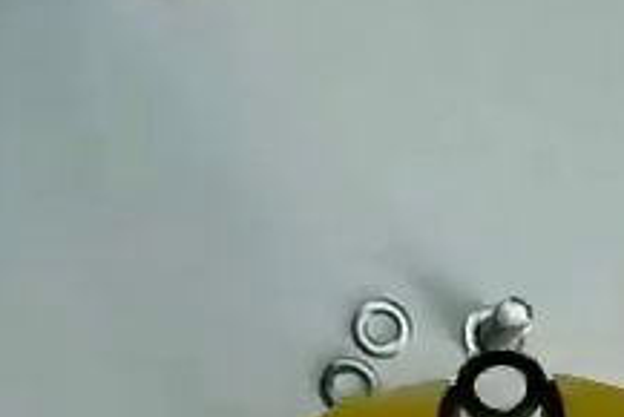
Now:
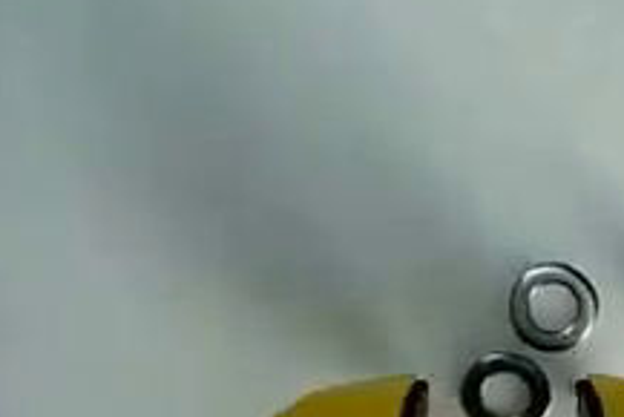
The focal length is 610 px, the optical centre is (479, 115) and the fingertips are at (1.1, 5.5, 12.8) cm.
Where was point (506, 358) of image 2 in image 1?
[350, 363]
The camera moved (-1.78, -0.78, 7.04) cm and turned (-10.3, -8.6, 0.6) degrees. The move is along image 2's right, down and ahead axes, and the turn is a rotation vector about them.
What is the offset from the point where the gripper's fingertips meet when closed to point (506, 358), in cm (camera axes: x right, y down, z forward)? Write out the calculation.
In image 1: (350, 363)
Lens distortion: too large to triangulate
Estimated depth ≈ 12.5 cm
Right of the camera ≈ 0.6 cm
Down from the camera ≈ 5.3 cm
From the fingertips = (right, down, depth) - fingertips = (0.6, 5.3, 12.5) - (1.1, 5.5, 12.8) = (-0.5, -0.2, -0.3) cm
If I closed now, would that point be between the fingertips? yes
